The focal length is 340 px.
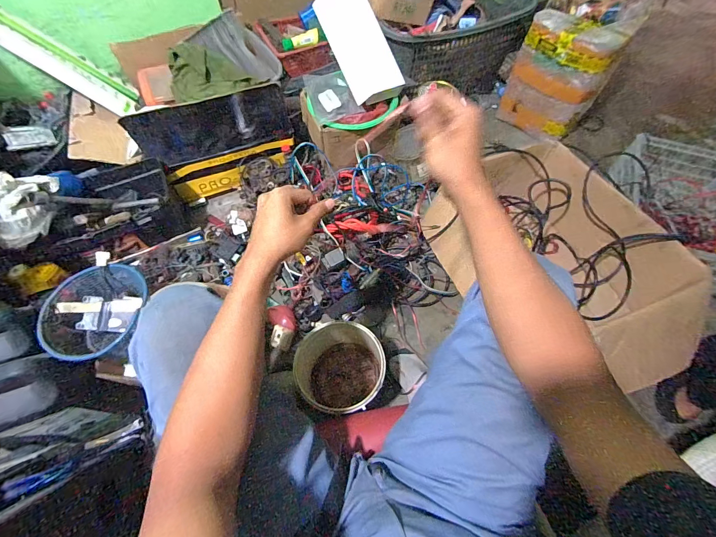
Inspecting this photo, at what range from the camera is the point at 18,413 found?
0.62 metres

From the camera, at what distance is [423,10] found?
1.02 metres

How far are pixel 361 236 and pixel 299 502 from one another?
2.069ft

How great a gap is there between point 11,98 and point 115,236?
0.55 m

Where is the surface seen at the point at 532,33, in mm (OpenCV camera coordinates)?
(523, -704, 1004)

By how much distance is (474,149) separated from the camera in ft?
1.21

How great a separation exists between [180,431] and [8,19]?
1.12 meters

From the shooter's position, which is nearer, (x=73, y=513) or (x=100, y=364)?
(x=73, y=513)

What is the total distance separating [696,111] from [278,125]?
1.58 meters

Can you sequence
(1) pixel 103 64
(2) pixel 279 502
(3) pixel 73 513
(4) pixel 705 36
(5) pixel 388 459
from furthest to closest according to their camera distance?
(4) pixel 705 36, (1) pixel 103 64, (3) pixel 73 513, (5) pixel 388 459, (2) pixel 279 502

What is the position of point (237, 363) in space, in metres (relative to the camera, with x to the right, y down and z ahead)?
(-0.131, 0.104, 0.366)

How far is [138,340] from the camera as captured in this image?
0.41 meters

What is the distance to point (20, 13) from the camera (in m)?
0.86

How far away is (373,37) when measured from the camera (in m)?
0.96

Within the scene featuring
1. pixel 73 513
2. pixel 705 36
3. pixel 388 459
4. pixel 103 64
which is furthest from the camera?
pixel 705 36

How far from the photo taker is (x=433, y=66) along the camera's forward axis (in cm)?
110.9

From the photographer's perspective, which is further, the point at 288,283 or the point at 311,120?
the point at 311,120

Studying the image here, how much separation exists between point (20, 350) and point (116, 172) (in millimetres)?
504

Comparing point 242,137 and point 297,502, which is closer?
point 297,502

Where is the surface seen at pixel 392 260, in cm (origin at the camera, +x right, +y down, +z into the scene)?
(9.7, -2.3, 94.0)

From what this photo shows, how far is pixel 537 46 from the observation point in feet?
3.29

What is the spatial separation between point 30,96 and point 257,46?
0.70m

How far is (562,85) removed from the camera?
1.02 m
